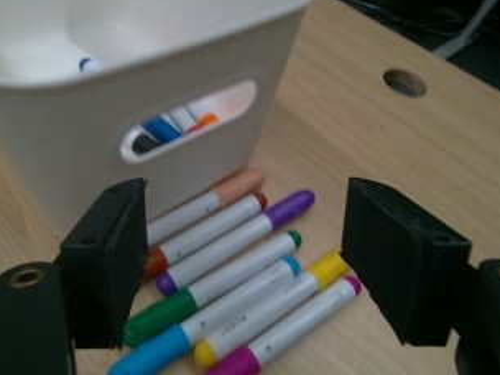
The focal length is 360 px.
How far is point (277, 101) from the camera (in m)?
0.351
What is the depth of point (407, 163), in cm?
32.4
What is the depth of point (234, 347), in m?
0.205
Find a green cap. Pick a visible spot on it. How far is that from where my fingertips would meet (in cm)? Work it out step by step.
Where the fingertips would meet: pixel (243, 198), depth ~ 11.2 cm
Green cap: pixel (175, 306), depth ~ 21.1 cm
Ahead = object depth - fingertip depth = 21.1 - 11.2 = 9.9 cm
Right of the fingertips ~ -3.2 cm
Down from the fingertips ~ 7.0 cm
Total distance = sqrt(ahead**2 + right**2 + down**2) = sqrt(9.9**2 + (-3.2)**2 + 7.0**2) = 12.5 cm
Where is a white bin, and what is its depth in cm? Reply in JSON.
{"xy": [143, 37], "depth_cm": 36.1}
